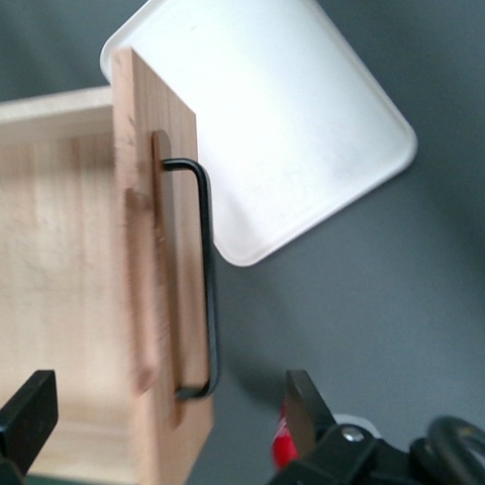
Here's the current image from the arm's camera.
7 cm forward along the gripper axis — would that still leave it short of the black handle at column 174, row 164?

Yes.

